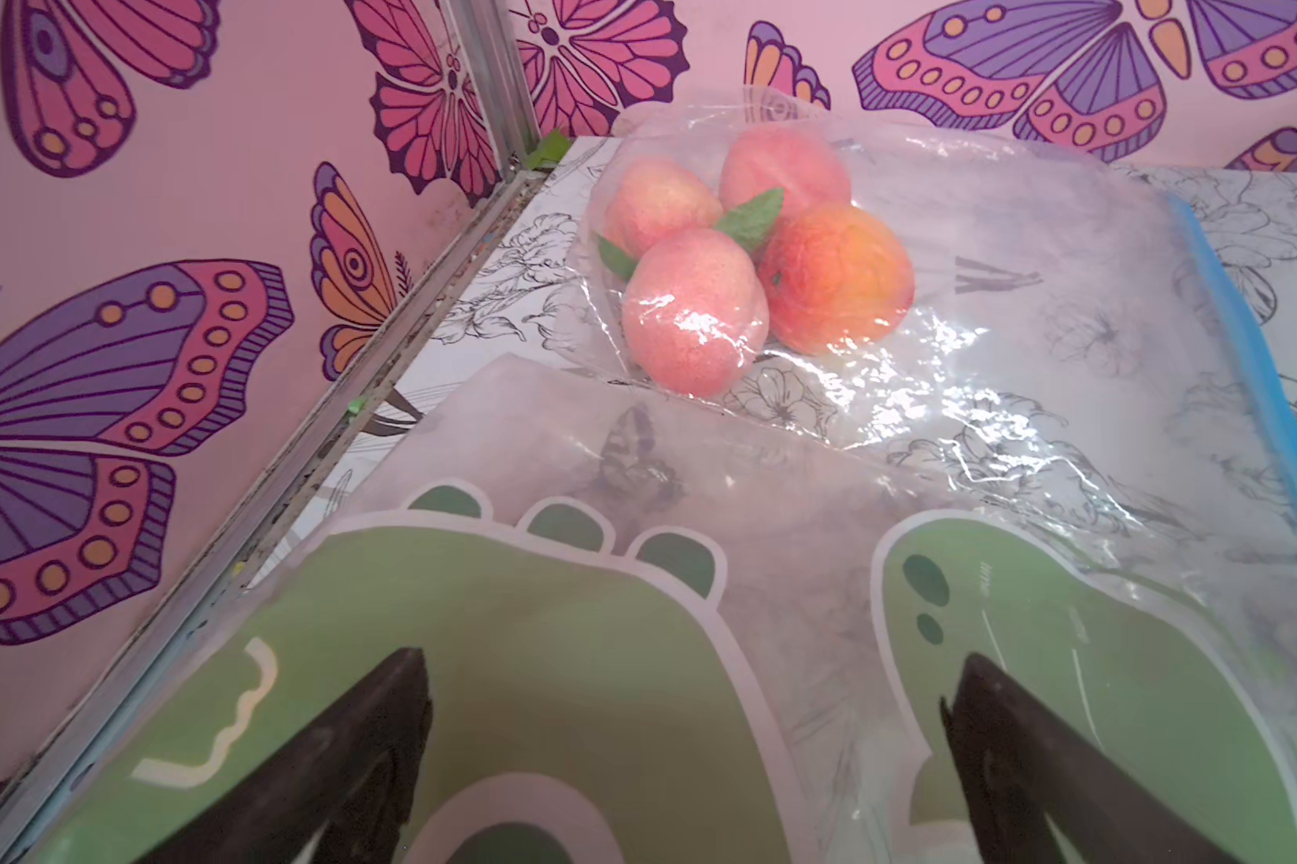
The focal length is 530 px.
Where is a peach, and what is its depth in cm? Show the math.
Position in the image: (692, 304)
Edges: (641, 366), (749, 258)
Apparent size = √((749 - 641)² + (366 - 258)²) = 153 px
True size ≈ 6.4 cm
Depth = focal length · true size / apparent size = 530 · 6.4 / 153 = 22.2 cm
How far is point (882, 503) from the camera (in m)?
0.221
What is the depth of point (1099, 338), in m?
0.269
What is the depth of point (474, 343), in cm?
30.1
